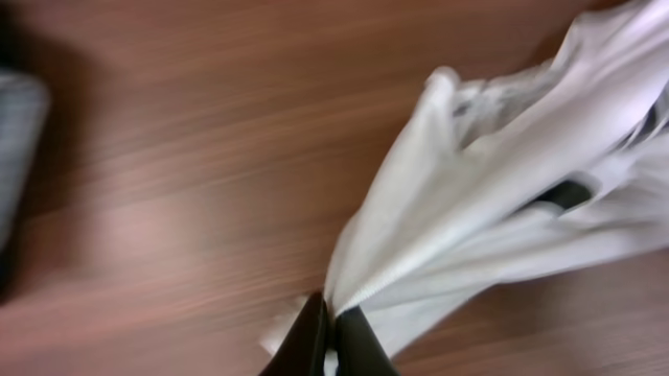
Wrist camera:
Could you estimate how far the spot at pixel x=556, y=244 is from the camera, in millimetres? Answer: ~284 millimetres
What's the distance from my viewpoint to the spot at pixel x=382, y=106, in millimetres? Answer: ~291 millimetres
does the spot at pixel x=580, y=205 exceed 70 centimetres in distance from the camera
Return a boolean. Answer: false
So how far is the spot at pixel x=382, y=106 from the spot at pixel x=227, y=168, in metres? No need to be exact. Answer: ~0.14 metres
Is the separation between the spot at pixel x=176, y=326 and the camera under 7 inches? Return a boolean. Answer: false
